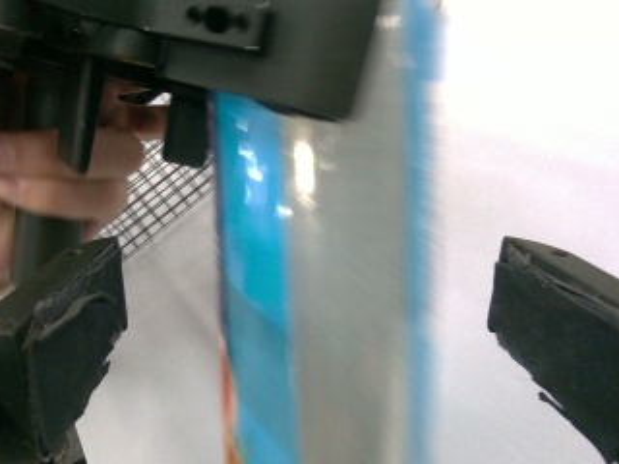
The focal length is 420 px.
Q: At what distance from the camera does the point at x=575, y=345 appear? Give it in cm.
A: 7.5 centimetres.
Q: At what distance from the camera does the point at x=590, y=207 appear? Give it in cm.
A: 24.4 centimetres.
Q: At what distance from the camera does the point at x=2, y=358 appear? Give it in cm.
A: 5.6 centimetres.
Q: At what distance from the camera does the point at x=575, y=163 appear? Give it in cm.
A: 26.1 centimetres.
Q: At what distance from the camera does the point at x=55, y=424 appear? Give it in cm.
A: 6.3 centimetres.
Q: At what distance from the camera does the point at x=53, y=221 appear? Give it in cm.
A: 16.6 centimetres.
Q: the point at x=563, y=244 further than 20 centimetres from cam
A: Yep.
